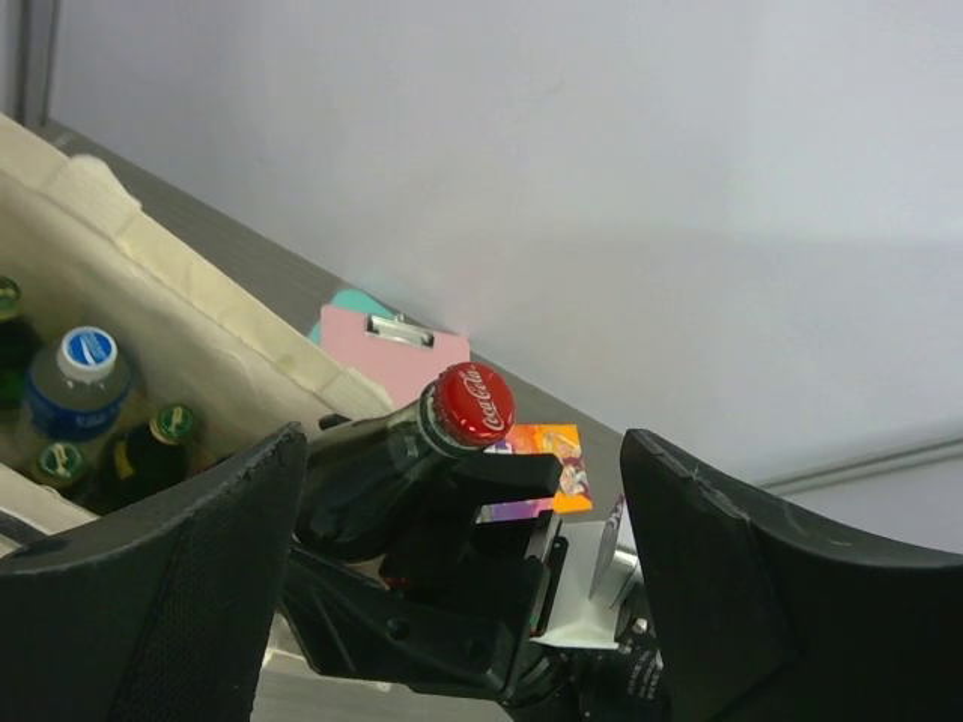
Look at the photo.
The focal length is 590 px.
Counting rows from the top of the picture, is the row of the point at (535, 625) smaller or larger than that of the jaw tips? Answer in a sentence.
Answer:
The row number is larger for the point at (535, 625).
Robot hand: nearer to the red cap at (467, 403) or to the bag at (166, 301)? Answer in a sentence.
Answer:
Checking the red cap at (467, 403) against the bag at (166, 301), the one nearer my gripper is the red cap.
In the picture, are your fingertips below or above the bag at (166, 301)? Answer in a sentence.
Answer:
The fingertips appear below the bag at (166, 301) in the picture.
